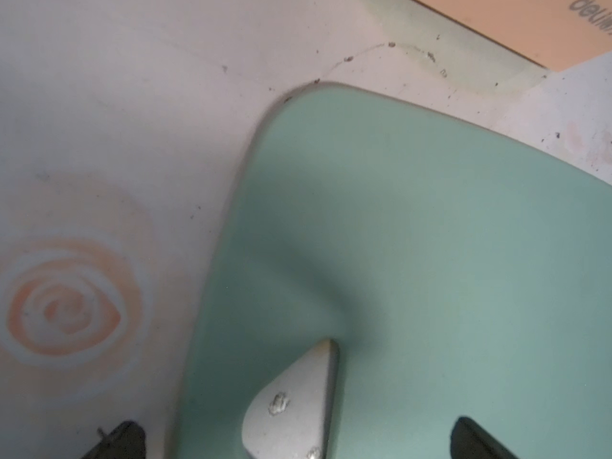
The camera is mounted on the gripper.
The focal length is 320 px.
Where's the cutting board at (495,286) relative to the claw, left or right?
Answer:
right
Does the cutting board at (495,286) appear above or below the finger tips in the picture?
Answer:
above
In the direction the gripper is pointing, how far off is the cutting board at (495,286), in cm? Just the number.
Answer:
6.0
